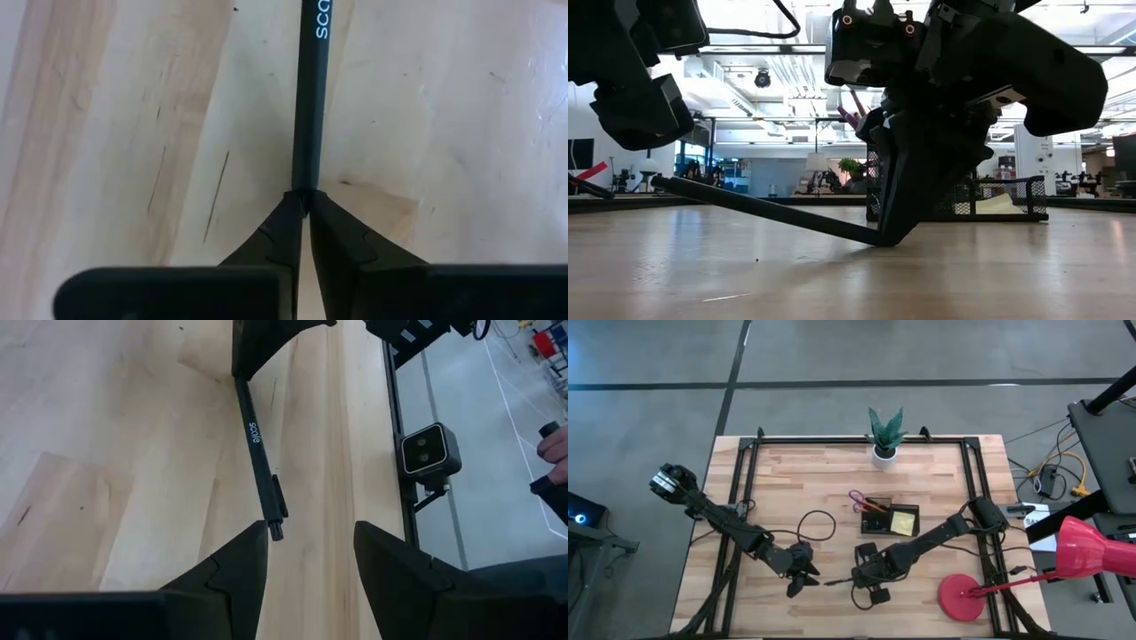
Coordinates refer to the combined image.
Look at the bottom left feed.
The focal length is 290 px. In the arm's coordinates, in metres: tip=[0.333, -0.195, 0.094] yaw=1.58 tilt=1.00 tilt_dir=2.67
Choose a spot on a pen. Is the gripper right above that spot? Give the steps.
Pen: at (258, 461)
Going straight down, the gripper lands at: (221, 569)
Offset right in the picture: about 0.002 m
Offset up in the picture: about 0.057 m
Picture right, in the arm's axes = (cos(yaw), sin(yaw)) = (cos(1.58), sin(1.58)) = (-0.009, 1.000)
Picture up, in the arm's axes = (-sin(yaw), cos(yaw)) = (-1.000, -0.009)
Move = offset right * picture right + offset up * picture up = 0.002 * (-0.009, 1.000) + 0.057 * (-1.000, -0.009) = (-0.057, 0.001) m
Target = tip + move = (0.333, -0.195) + (-0.057, 0.001) = (0.276, -0.194) m
Distance to move = sqrt((-0.057)^2 + 0.001^2) = 0.057 m
Lined up (within 0.02 m)? 0.057 >= 0.02, so no
